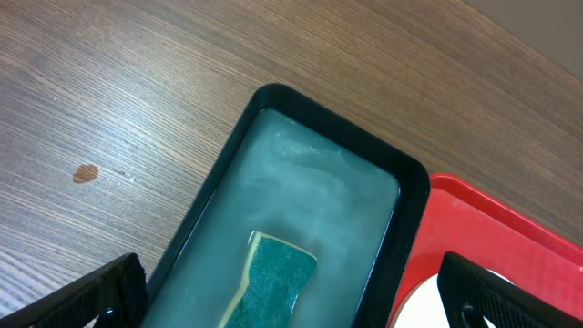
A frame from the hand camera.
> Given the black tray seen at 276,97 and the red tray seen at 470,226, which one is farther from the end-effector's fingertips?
The red tray
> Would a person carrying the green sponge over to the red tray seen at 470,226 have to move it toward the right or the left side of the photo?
Right
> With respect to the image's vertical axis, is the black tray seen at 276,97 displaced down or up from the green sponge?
Up
